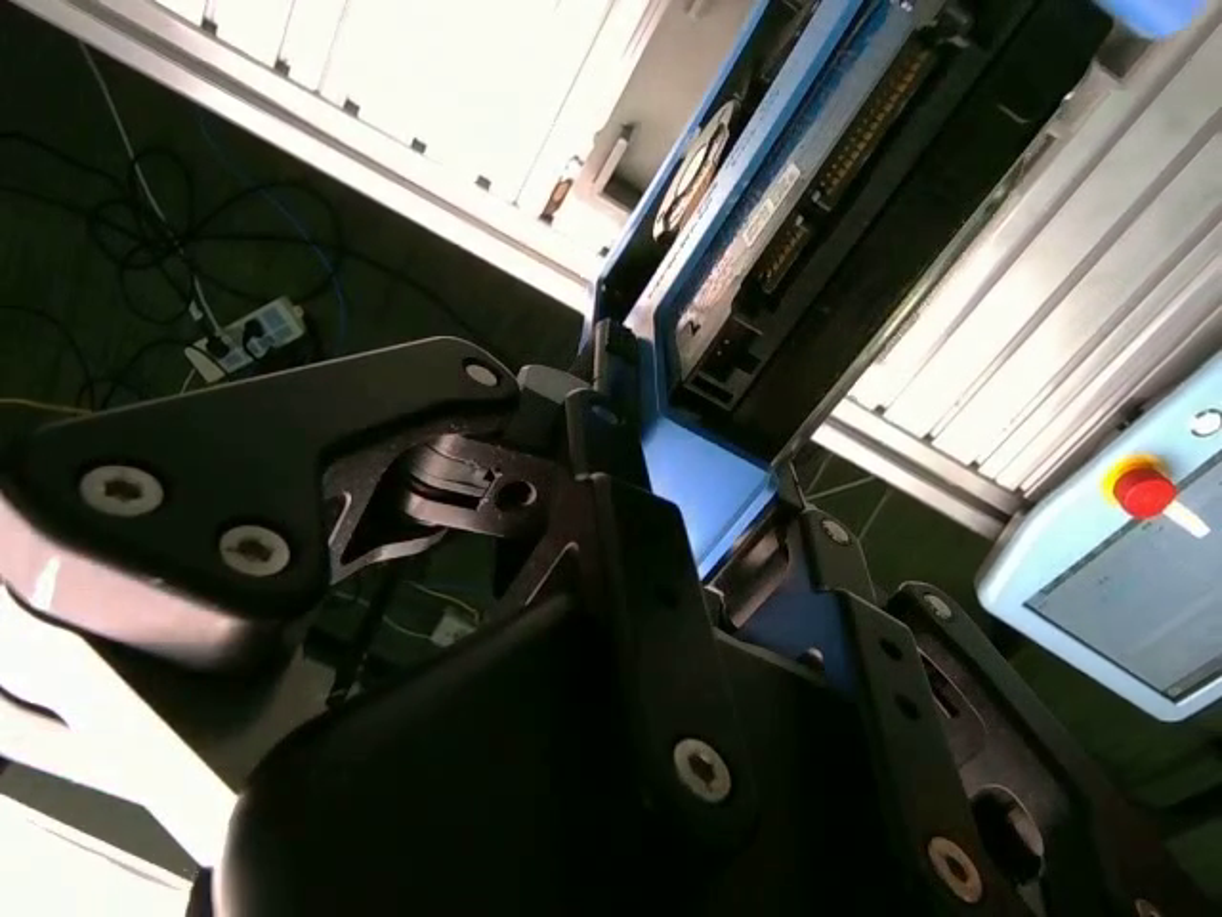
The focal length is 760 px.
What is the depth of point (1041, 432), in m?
0.479
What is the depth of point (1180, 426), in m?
0.433
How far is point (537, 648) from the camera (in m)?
0.078
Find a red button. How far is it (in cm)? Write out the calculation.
Pixel: (1142, 491)
Endpoints: (1126, 472), (1164, 510)
Span in the image = √((1164 − 1126)² + (510 − 472)²) = 54 px
True span ≈ 3.0 cm
Distance = focal length × true span ÷ span in the image = 760 × 3.0 ÷ 54 = 42.2 cm
